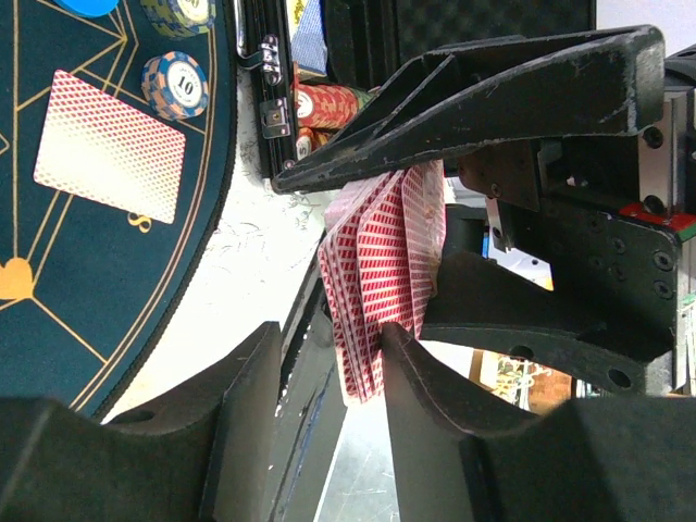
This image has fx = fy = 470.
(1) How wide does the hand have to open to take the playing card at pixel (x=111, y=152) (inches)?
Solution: Just about 3.4 in.
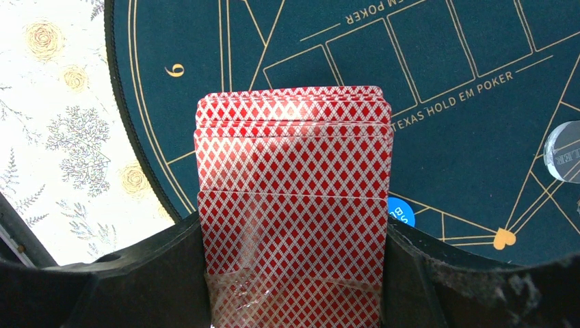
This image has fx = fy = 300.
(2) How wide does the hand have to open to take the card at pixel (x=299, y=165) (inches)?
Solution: Just about 0.7 in.
